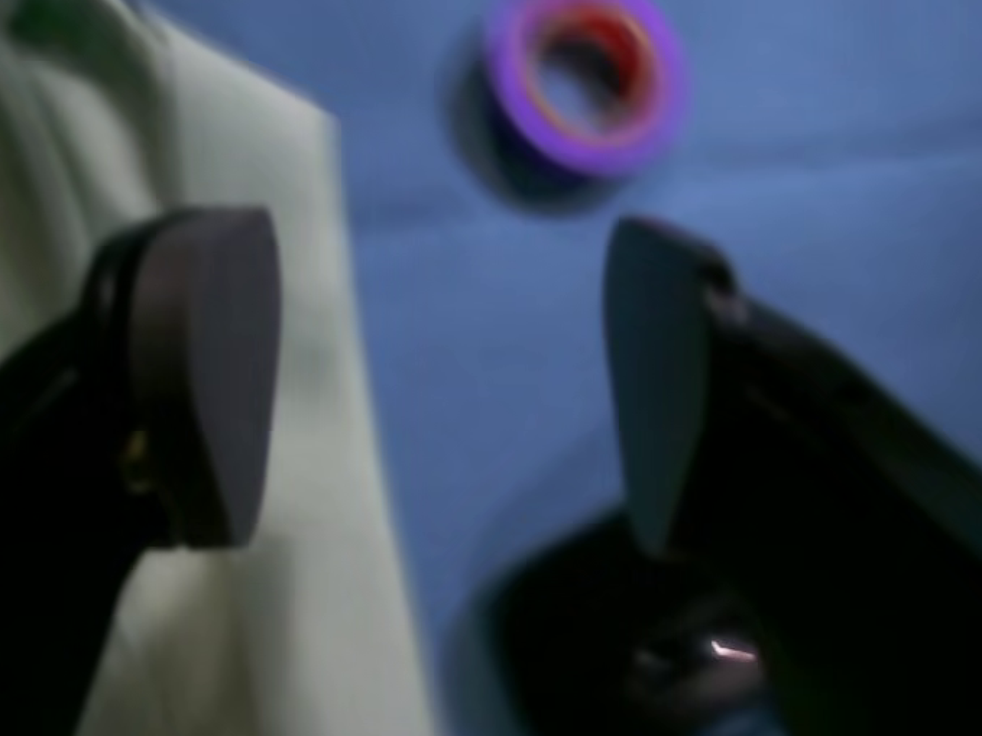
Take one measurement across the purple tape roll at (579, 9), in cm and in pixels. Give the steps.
Actual size: about 5.0 cm
Edge pixels: (525, 140), (648, 1)
Apparent size = sqrt((648 - 525)^2 + (140 - 1)^2) = 186 px
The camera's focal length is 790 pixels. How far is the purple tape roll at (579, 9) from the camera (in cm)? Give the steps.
Distance = focal length * actual size / apparent size = 790 * 5.0 / 186 = 21.2 cm
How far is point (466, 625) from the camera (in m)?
0.196
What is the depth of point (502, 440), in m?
0.201
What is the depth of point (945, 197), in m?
0.232
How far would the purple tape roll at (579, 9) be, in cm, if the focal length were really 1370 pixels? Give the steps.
Distance = focal length * actual size / apparent size = 1370 * 5.0 / 186 = 36.8 cm
